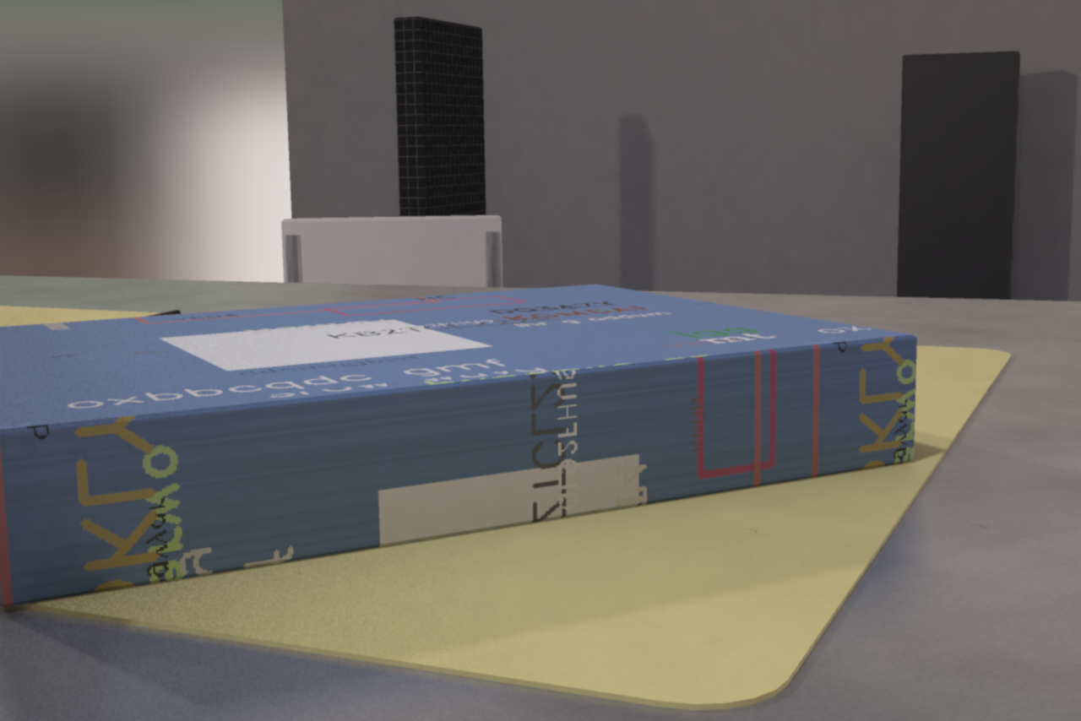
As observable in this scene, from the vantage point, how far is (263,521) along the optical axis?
268 millimetres

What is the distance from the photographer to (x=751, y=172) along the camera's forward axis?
4.450m

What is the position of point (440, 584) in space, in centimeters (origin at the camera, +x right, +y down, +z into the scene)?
(-1.8, 4.1, 25.7)

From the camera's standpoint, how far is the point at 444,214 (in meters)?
3.455

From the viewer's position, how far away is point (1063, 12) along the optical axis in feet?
12.160

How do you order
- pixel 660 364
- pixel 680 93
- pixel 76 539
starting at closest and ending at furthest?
pixel 76 539, pixel 660 364, pixel 680 93

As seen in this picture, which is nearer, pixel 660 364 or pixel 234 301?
pixel 660 364

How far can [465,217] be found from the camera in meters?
2.684

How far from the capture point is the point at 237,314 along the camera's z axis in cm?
40.4

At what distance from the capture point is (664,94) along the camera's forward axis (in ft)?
15.256

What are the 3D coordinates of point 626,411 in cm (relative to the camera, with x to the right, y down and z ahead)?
(1.9, 1.1, 30.4)

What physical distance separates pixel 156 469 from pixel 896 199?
4042 mm

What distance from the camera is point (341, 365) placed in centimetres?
30.7

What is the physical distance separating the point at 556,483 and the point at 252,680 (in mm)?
98

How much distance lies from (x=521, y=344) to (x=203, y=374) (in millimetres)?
77

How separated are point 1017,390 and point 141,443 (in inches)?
11.64

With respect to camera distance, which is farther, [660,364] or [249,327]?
[249,327]

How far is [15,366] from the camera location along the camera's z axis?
313mm

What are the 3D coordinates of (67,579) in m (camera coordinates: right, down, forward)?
(-0.085, 0.039, 0.251)

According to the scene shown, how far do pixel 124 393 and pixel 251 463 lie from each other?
0.106 feet

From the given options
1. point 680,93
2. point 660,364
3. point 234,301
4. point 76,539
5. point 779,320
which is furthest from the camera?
point 680,93

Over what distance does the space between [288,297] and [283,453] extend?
49.4 centimetres

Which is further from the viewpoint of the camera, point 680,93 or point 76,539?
point 680,93
